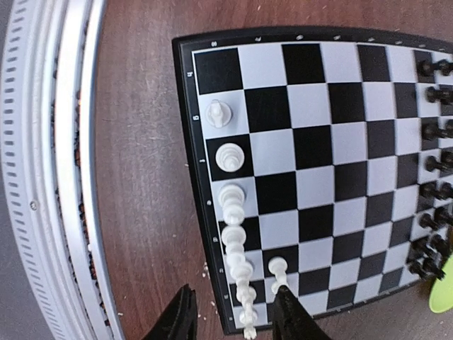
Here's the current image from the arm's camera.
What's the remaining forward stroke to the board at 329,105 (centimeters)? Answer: around 10.7 cm
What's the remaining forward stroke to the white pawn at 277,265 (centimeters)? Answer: around 7.7 cm
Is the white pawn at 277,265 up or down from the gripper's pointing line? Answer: down
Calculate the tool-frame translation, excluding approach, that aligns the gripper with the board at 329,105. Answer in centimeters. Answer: 7.2 cm to the right, then 6.3 cm up
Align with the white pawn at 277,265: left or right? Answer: right
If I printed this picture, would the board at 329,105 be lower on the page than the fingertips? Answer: no
